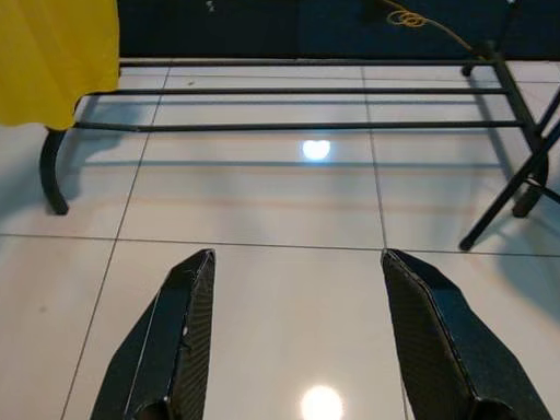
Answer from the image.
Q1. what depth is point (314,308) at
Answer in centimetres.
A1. 78.3 cm

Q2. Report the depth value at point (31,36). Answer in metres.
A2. 0.627 m

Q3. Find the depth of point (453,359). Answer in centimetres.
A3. 7.4 cm

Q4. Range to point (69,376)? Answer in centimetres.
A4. 71.6 cm

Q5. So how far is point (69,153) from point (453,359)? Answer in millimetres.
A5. 1084 mm

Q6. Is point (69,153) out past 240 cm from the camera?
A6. no

